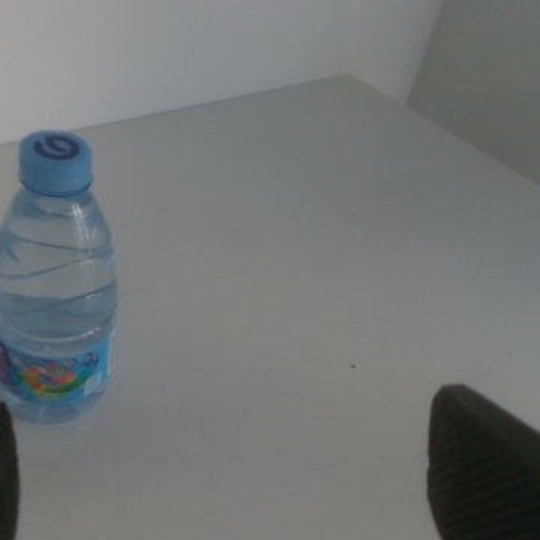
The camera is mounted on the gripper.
<question>If a tag for the gripper must sit beside it facing the bottle at (51, 284), should it go on the gripper's left or right side?</question>
<answer>left</answer>
<question>Is the right half of the image free of the blue cap at (56, 150)?</question>
<answer>yes</answer>
<question>The bottle at (51, 284) sits toward which compass direction, east or west, if this photo was taken with the camera level and looking south?</question>
<answer>east</answer>
<question>Moving sideways, through which edge could the blue cap at (56, 150) leave the frame only after the longer trip: right or left?</question>
<answer>right</answer>
